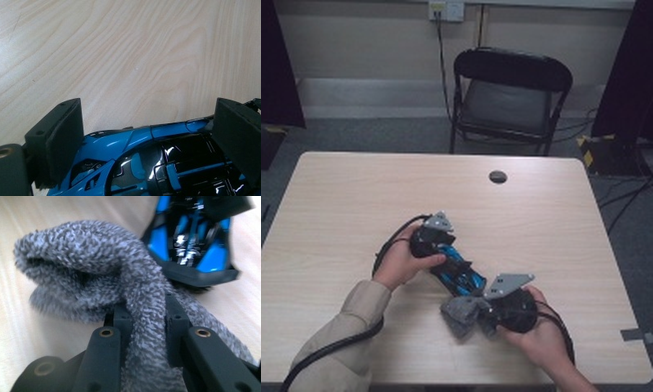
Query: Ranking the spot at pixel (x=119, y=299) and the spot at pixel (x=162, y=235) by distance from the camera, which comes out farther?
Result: the spot at pixel (x=162, y=235)
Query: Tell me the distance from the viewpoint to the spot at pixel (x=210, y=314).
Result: 4.6 inches
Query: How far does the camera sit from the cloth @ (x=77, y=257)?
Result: 3.3 inches
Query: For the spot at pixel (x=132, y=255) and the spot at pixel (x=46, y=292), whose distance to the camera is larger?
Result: the spot at pixel (x=46, y=292)
